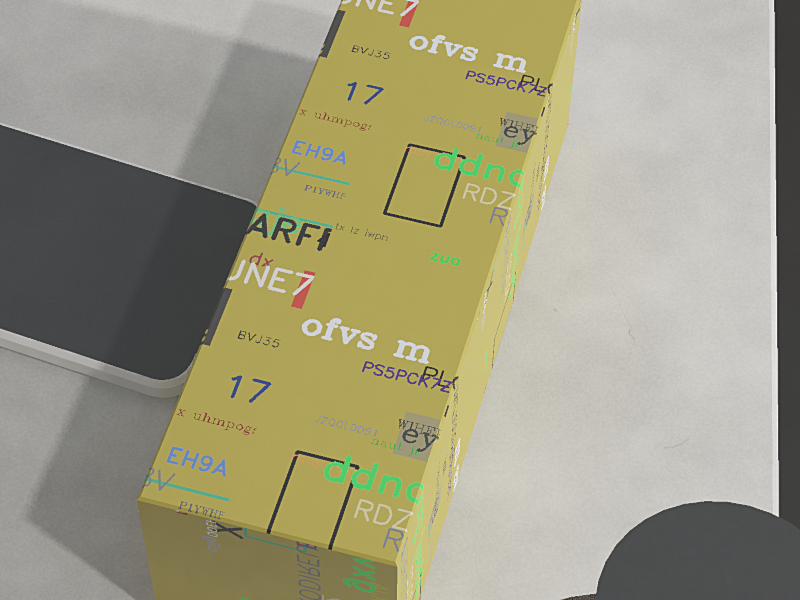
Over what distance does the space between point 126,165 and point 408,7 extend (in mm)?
106

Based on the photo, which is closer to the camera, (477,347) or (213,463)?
(213,463)

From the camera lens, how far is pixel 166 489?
21.37 inches

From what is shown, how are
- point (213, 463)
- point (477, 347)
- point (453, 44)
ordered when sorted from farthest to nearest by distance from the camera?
1. point (453, 44)
2. point (477, 347)
3. point (213, 463)

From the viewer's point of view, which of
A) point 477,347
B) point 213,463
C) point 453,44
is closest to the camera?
point 213,463

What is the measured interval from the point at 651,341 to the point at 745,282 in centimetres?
3.8

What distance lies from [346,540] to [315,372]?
0.166 feet

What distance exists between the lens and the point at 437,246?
1.928 feet

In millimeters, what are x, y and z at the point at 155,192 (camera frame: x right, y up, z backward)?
(-76, 33, -669)

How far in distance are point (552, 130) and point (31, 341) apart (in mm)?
168

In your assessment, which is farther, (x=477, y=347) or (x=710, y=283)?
(x=710, y=283)

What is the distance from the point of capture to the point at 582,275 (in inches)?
26.08

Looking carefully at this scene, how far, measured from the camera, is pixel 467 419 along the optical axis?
60.8 cm

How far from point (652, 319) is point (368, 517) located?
150 millimetres

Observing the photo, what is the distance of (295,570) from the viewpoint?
54.9 cm

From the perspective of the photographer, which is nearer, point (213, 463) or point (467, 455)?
point (213, 463)

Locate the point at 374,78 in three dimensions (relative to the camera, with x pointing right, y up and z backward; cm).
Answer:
(-0.7, 6.4, -62.2)

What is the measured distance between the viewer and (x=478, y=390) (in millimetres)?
618

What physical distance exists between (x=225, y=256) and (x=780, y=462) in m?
0.809

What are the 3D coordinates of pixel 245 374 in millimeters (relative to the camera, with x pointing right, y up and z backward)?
(-40, -19, -563)

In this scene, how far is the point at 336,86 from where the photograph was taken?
62.1 cm

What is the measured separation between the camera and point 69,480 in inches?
24.37

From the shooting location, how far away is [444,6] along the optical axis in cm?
63.9
